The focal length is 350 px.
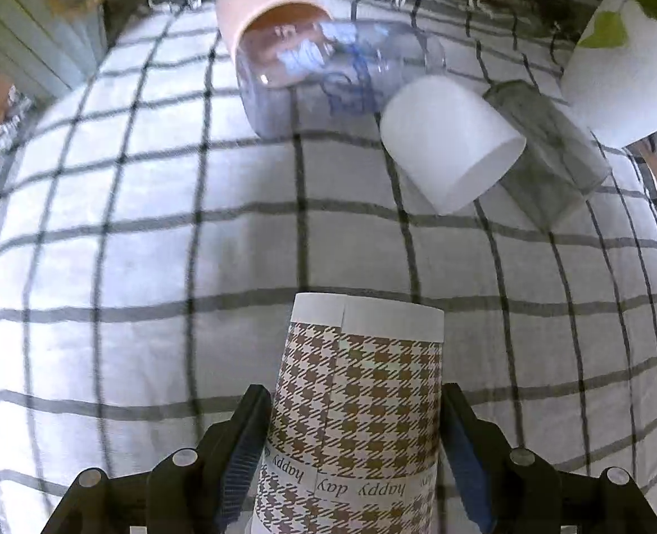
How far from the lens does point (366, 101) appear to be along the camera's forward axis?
0.183 meters

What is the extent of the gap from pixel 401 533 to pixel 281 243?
0.150 meters

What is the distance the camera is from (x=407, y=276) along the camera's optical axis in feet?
0.615

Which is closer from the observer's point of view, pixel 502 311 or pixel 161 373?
pixel 161 373

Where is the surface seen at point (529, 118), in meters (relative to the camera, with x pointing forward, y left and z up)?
(0.177, -0.123, 0.098)

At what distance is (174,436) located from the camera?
0.149 metres

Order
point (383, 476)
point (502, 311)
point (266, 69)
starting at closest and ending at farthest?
1. point (383, 476)
2. point (266, 69)
3. point (502, 311)

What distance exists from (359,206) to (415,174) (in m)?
0.038

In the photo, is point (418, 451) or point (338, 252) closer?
point (418, 451)

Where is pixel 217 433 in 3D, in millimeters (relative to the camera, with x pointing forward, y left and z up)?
(82, 31, -44)

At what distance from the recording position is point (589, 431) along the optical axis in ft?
0.534

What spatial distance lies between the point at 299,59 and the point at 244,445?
0.559 ft

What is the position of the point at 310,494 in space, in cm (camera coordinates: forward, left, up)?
(7.9, 0.6, -6.1)

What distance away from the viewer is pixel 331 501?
0.077m

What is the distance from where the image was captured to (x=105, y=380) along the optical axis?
0.503ft

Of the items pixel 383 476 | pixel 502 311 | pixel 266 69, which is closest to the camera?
pixel 383 476

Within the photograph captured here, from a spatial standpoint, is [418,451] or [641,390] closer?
[418,451]

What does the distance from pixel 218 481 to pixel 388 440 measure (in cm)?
4.5

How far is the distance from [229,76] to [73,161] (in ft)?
0.437

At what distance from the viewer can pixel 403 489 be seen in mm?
79

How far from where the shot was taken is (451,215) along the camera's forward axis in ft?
0.671

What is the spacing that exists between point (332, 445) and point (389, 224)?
0.140m

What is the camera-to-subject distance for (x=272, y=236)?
7.41 inches
